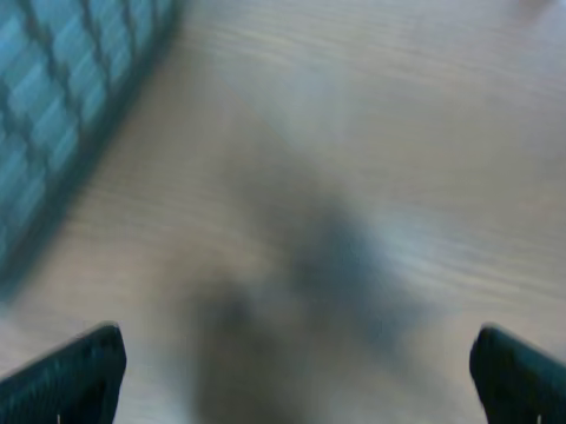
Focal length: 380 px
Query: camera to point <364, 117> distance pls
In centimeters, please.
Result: Point <364, 117> lies at roughly 31.0 cm from the camera.
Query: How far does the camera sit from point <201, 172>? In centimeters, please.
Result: From where the picture was taken, point <201, 172> is about 27.8 cm away.
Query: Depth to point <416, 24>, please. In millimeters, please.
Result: Point <416, 24> has a depth from the camera of 371 mm.
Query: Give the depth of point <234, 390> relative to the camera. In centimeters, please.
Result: The depth of point <234, 390> is 21.4 cm.
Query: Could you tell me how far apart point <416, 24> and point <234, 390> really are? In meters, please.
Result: Point <416, 24> and point <234, 390> sit about 0.362 m from each other.
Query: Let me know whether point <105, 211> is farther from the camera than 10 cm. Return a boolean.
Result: true
